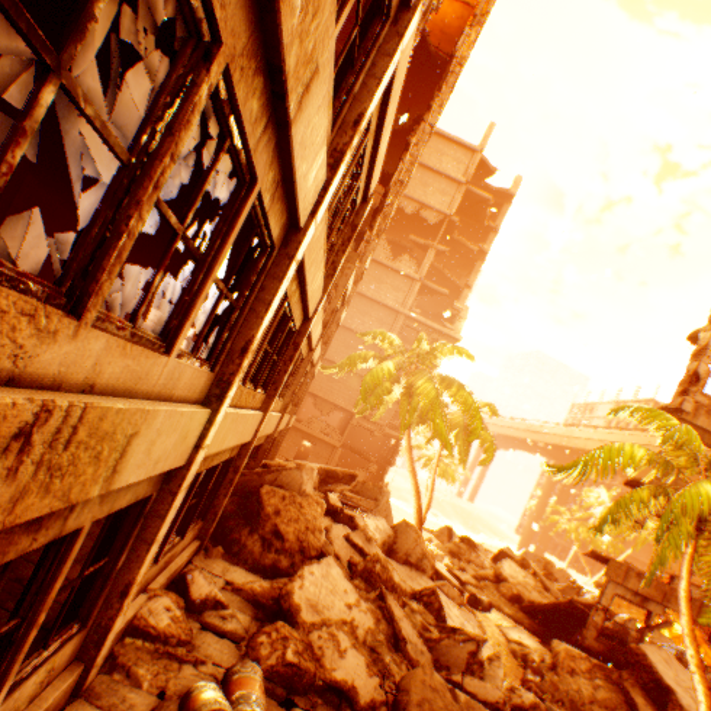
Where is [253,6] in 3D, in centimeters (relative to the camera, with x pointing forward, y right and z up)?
(257, -55, 183)

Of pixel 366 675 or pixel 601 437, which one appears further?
pixel 601 437

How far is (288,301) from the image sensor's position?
758 cm

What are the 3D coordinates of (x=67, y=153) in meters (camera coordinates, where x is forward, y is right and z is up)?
(7.65, -4.81, 3.33)

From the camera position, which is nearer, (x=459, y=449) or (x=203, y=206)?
(x=203, y=206)

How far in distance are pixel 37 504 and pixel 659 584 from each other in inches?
757

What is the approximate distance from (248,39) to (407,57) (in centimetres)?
548

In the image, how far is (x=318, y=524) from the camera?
36.6ft

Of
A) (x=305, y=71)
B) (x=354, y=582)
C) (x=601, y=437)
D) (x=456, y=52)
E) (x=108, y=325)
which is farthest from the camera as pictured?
(x=601, y=437)

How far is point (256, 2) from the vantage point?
8.45ft

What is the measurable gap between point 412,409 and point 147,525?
1878cm

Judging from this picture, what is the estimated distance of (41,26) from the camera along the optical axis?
14.2 feet

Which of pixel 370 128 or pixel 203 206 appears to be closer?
pixel 203 206

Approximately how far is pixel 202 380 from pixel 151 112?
9.54 feet

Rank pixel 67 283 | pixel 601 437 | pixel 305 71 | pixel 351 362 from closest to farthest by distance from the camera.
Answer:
1. pixel 67 283
2. pixel 305 71
3. pixel 351 362
4. pixel 601 437

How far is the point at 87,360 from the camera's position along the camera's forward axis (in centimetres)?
240

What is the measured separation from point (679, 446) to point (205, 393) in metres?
11.8

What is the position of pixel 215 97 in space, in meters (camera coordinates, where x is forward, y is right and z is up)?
(2.74, -0.82, 1.47)

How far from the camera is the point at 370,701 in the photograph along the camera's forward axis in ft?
22.7

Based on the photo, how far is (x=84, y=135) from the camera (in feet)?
21.4

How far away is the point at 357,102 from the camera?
5768 millimetres

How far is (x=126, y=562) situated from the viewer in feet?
15.9

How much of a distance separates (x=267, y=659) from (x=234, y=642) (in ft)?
2.39
